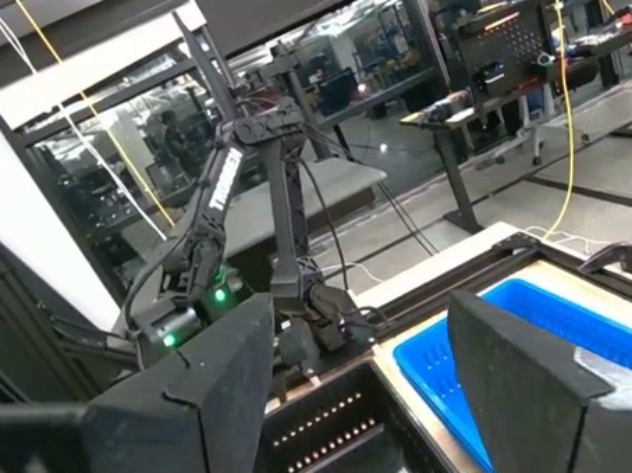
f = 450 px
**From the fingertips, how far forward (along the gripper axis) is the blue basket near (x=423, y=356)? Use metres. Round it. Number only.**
0.18

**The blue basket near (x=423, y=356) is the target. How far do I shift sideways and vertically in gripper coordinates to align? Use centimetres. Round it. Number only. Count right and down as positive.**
6, 15

